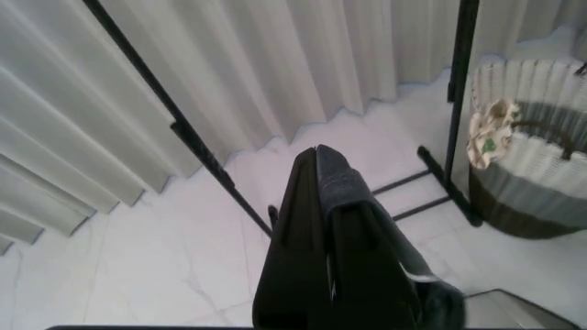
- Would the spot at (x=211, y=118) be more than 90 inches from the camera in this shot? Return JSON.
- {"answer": false}
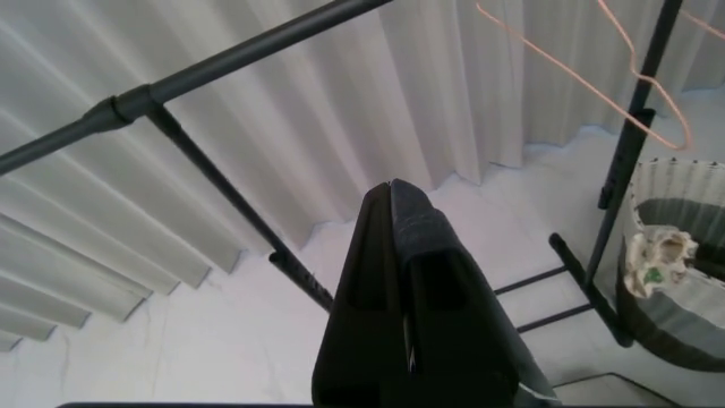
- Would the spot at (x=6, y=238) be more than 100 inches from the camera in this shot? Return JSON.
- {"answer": false}
